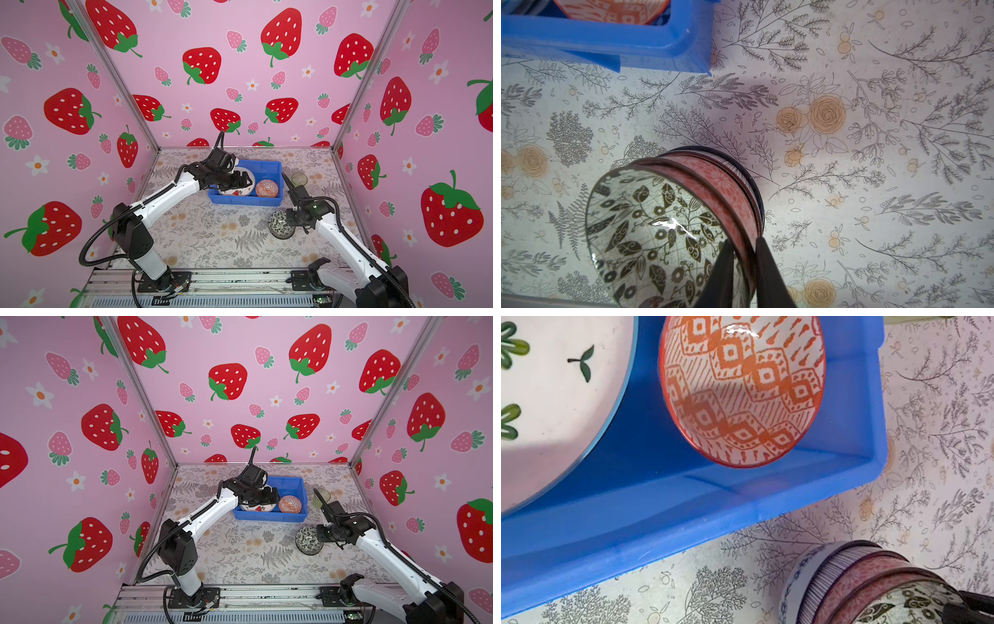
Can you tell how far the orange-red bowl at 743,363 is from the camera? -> about 29.7 centimetres
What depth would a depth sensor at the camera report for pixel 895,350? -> about 42.6 centimetres
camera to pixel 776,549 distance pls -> about 36.2 centimetres
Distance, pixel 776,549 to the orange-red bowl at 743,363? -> about 15.1 centimetres
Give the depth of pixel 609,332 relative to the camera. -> about 22.2 centimetres
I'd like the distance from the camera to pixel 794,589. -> about 31.6 centimetres
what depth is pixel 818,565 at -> about 31.3 centimetres
